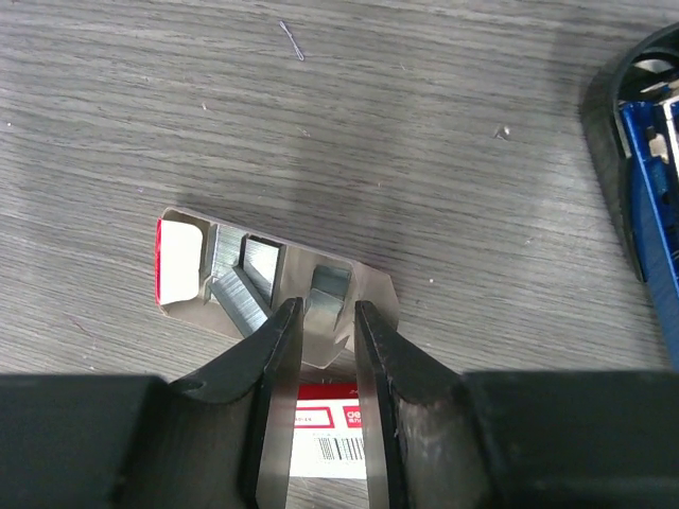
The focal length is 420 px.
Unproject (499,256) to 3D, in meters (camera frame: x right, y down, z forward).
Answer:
(0.054, -0.001, 0.135)

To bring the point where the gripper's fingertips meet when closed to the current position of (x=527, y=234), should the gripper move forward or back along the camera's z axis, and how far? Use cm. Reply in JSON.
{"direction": "back", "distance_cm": 1.9}

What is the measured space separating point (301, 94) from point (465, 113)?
0.164ft

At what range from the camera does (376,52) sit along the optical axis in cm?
12.1

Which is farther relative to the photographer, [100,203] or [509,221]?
[100,203]

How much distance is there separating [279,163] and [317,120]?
0.02 m

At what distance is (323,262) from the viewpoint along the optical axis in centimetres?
15.0

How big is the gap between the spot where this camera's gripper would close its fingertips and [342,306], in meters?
0.006

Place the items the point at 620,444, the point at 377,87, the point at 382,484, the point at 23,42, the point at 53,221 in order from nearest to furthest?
the point at 620,444 → the point at 382,484 → the point at 377,87 → the point at 23,42 → the point at 53,221

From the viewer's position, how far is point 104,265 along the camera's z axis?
0.574 feet

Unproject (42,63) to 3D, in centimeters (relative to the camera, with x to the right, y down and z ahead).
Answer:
(-10.3, -7.0, 14.6)

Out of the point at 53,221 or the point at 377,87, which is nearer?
the point at 377,87

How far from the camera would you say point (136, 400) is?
0.110 ft

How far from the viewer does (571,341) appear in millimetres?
140

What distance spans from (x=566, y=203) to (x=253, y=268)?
0.11 meters

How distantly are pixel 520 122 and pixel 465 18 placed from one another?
0.03 m

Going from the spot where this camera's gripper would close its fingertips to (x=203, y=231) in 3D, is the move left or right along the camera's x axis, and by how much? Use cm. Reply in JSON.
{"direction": "left", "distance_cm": 4.6}

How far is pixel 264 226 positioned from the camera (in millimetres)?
150

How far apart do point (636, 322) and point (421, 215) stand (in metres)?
0.08

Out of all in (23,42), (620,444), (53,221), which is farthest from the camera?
(53,221)

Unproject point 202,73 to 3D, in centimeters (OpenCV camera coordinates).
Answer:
(-4.3, -6.0, 13.5)

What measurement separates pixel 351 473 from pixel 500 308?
0.288ft

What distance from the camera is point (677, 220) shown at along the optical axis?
9.6cm

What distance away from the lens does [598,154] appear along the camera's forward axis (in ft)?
0.38

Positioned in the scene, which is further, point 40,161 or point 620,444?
point 40,161

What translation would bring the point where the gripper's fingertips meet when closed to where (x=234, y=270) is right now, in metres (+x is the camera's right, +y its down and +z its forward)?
(-0.033, -0.014, 0.000)

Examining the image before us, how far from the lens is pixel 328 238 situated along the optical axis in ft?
0.48
